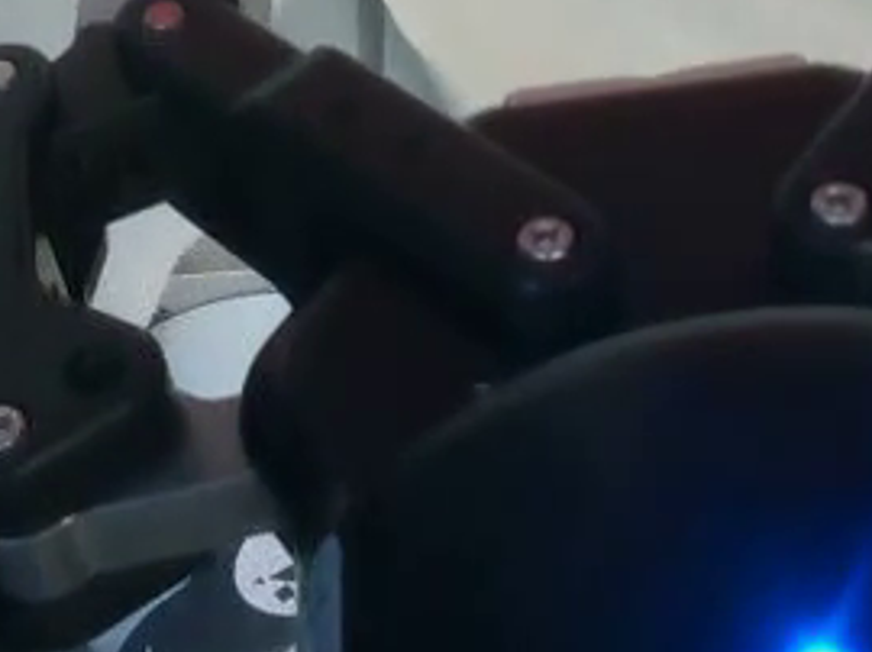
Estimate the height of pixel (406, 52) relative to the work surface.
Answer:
~0.00 metres
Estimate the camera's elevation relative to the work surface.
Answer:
~0.52 metres
